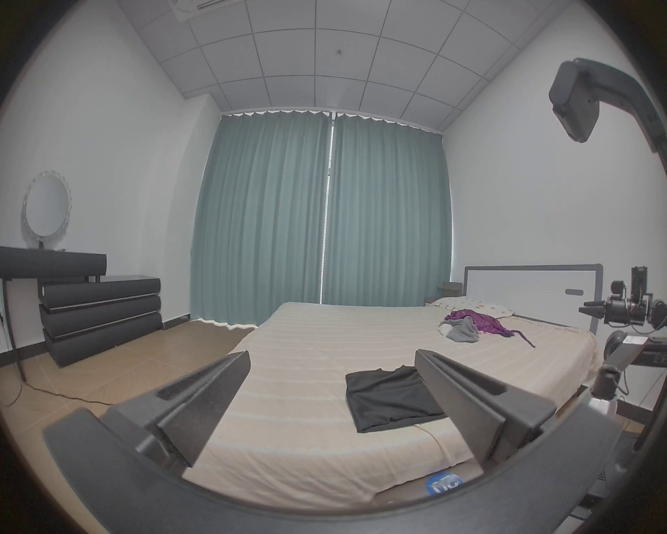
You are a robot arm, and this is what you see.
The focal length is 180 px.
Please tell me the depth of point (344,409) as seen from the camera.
roughly 0.36 m
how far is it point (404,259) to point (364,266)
roughly 0.50 m
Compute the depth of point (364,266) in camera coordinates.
roughly 2.04 m
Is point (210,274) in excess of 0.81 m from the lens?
yep
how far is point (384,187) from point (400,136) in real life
roughly 0.90 m
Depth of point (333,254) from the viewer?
roughly 2.01 m
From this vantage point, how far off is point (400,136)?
roughly 2.07 m
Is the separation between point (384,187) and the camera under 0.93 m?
nope
